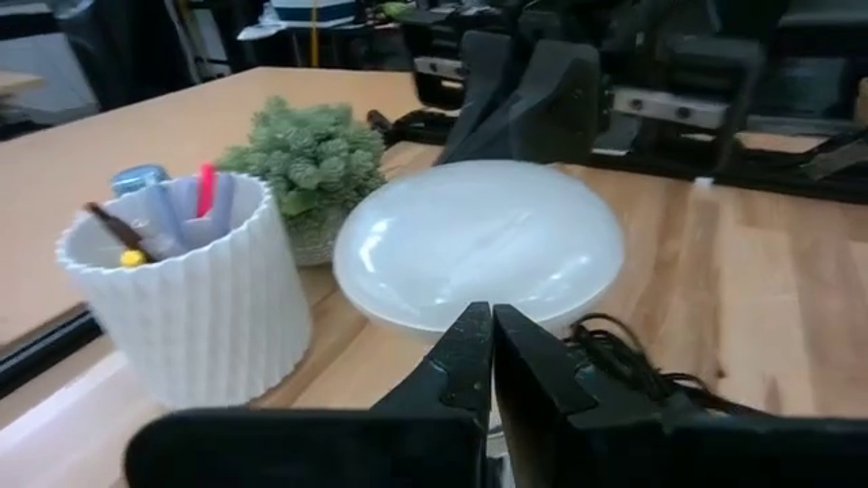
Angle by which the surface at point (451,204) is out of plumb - 76 deg
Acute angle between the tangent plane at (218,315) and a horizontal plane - 87 deg
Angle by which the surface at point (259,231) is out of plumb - 3 deg
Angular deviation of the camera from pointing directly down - 56 deg
